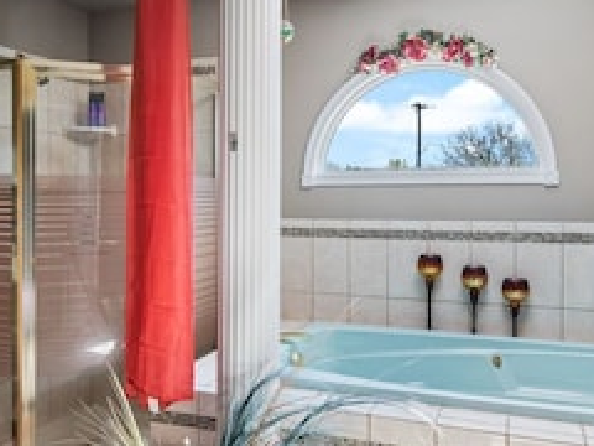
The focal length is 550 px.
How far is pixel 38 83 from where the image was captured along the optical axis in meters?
2.52

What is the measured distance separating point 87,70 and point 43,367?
1.38m

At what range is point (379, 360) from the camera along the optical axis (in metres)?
2.74

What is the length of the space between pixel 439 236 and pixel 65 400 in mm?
1999

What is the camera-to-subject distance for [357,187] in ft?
10.2

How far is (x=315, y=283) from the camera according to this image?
3177 mm

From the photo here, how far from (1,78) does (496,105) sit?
2.44 m

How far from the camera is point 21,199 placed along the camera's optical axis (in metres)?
2.49

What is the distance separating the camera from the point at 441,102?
2.95m

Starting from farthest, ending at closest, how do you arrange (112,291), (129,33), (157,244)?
1. (129,33)
2. (112,291)
3. (157,244)

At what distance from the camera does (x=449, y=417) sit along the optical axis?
1.67m

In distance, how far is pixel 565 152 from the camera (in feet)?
8.88

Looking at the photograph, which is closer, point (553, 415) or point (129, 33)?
point (553, 415)

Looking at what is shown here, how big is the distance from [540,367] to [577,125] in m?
1.18

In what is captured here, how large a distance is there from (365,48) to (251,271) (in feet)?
5.92

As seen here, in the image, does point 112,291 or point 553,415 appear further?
point 112,291

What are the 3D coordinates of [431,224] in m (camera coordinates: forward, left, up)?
(2.93, -0.72, 0.01)

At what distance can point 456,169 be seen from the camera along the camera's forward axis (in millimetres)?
2922

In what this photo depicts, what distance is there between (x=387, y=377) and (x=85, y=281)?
1.51 m

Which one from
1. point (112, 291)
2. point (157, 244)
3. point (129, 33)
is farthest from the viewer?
point (129, 33)

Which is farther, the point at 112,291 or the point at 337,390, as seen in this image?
the point at 112,291

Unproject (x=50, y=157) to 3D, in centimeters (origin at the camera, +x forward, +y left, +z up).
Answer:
(256, 114, 32)

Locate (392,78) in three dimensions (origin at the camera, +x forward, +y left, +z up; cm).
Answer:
(303, -54, 82)
